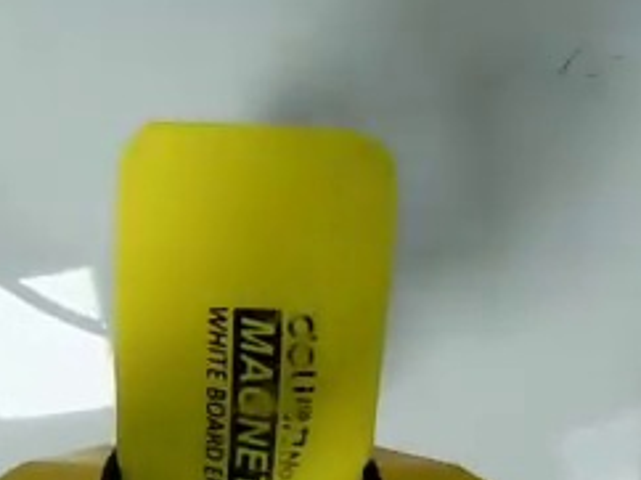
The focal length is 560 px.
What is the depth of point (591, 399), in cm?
20.5
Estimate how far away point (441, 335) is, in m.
0.20
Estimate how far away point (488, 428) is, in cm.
20.3
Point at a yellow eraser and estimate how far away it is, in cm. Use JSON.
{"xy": [255, 229], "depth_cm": 9.5}
